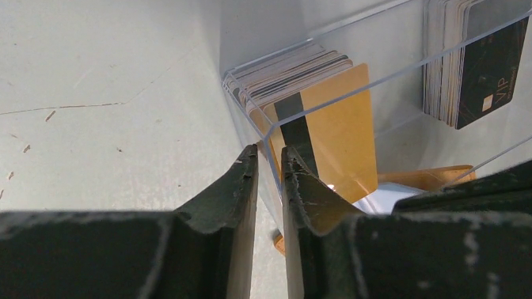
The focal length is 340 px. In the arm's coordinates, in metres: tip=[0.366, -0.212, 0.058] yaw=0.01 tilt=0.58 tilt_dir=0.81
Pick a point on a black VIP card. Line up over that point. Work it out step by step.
Black VIP card: pixel (493, 53)
Spot straight below the gripper: (234, 109)
Offset right in the image ≈ 0.157 m
Offset up in the image ≈ 0.020 m
Image right, in the arm's axes = (cos(yaw), sin(yaw)) = (cos(0.01), sin(0.01)) = (1.000, 0.010)
Image up, in the arm's axes = (-sin(yaw), cos(yaw)) = (-0.010, 1.000)
Move = offset right × image right + offset up × image up = 0.157 × (1.000, 0.010) + 0.020 × (-0.010, 1.000) = (0.157, 0.022) m
Target = tip + move = (0.366, -0.212) + (0.157, 0.022) = (0.523, -0.190) m
Length of the move = √(0.157² + 0.022²) = 0.159 m
Lined up before the move (within 0.02 m)? 0.159 ≥ 0.02, so no
